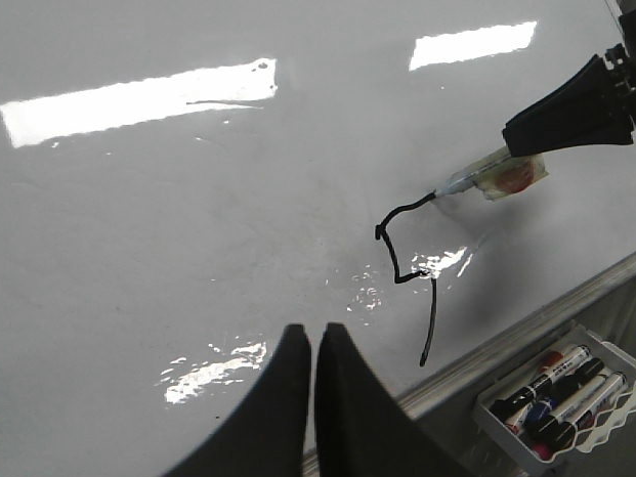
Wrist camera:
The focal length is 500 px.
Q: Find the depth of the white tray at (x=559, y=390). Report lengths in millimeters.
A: Somewhere near 550 mm.
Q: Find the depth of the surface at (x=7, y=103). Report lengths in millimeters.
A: Somewhere near 255 mm.
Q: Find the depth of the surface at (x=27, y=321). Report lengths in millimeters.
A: Somewhere near 244 mm.
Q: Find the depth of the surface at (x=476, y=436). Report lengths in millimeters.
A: Somewhere near 553 mm.
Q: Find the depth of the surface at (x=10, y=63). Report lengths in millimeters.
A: Somewhere near 259 mm.
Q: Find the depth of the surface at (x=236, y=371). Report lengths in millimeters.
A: Somewhere near 288 mm.
